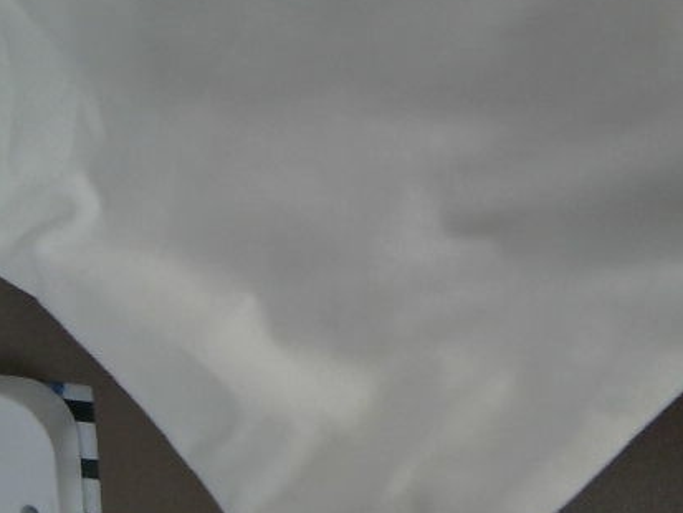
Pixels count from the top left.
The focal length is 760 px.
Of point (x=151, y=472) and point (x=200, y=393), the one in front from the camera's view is point (x=200, y=393).
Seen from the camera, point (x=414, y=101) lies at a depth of 21.6 centimetres.
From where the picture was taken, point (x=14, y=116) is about 24.0 centimetres away.
